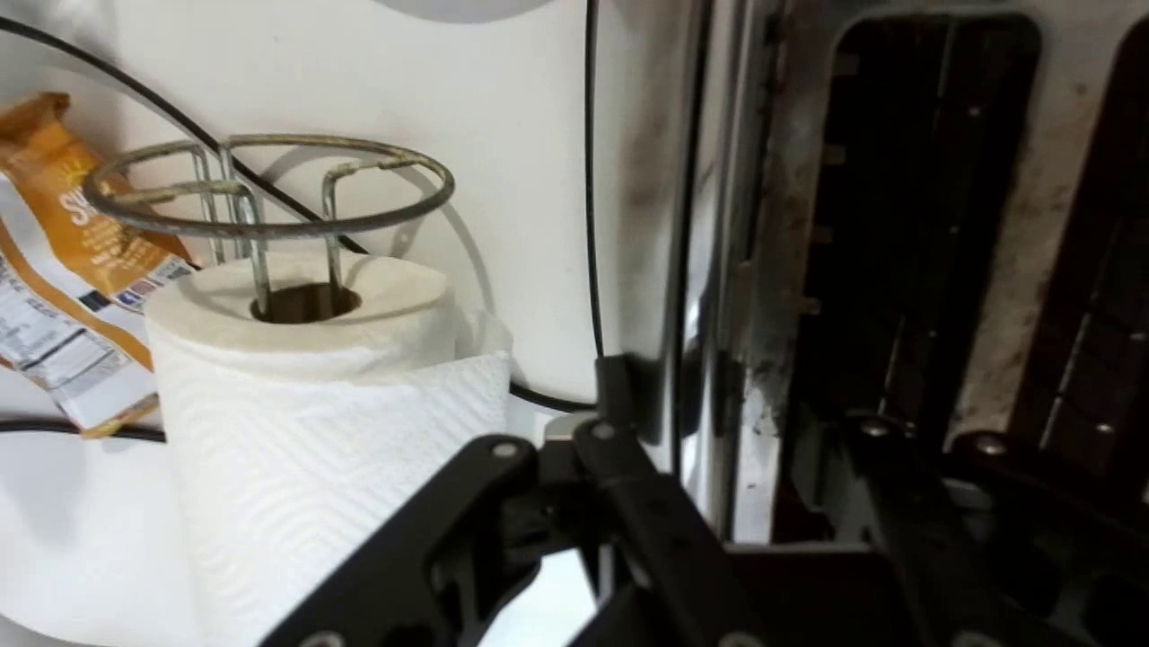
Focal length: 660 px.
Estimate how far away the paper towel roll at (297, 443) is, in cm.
26.5
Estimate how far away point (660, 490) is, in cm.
10.0
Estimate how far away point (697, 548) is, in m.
0.087
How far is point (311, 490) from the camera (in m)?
0.257
